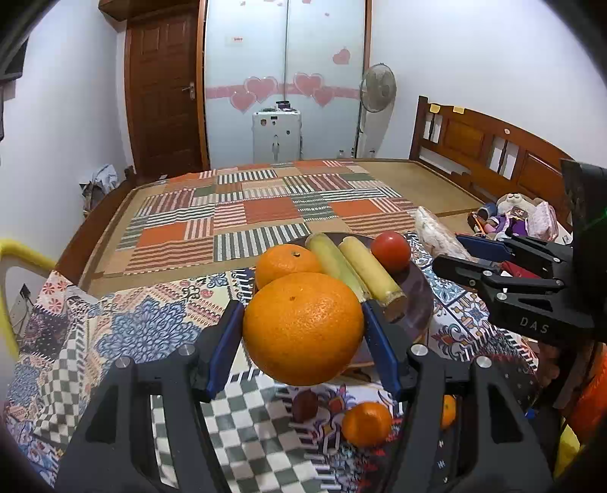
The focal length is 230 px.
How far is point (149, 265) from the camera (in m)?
0.553
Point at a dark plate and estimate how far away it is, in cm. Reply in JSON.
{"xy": [419, 299], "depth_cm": 22.9}
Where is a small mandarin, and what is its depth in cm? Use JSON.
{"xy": [366, 423], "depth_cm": 12.0}
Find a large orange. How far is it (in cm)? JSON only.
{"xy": [302, 328], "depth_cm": 9.3}
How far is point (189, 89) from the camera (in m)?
1.823
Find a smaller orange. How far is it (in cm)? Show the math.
Location: (286, 263)
Edge pixels: (255, 271), (315, 255)
Size in the image = sqrt((315 - 255)^2 + (271 - 255)^2) = 62 px
Actual size: about 6.1 cm
Depth = focal length * actual size / size in the image = 230 * 6.1 / 62 = 22.6 cm
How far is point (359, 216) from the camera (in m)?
0.794
